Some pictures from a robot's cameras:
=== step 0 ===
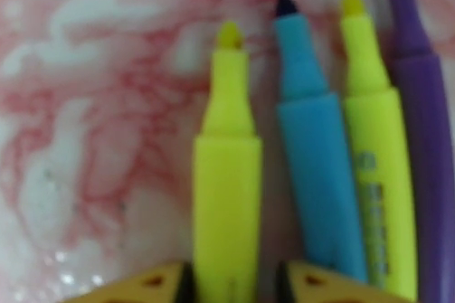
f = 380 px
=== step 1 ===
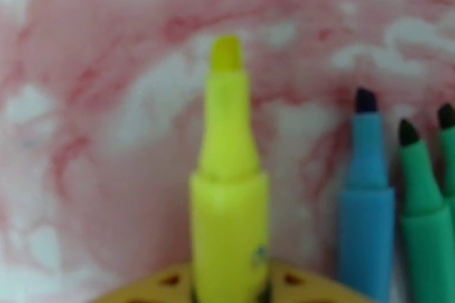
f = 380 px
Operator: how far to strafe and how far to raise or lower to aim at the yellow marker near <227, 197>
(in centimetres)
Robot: Left 0.4 cm; up 3.8 cm
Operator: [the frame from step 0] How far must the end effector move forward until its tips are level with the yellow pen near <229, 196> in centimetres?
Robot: 0.5 cm
